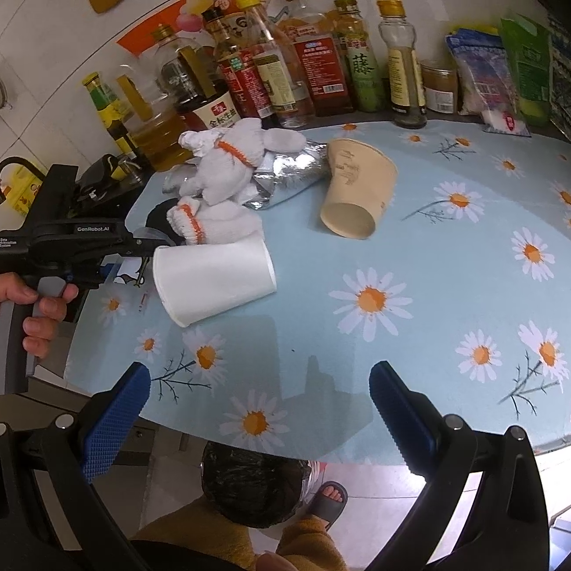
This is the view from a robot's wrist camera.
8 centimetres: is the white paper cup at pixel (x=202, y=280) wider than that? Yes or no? no
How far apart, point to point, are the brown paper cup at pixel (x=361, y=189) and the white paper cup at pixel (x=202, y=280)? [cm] 15.0
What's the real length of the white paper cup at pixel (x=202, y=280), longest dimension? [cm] 9.2
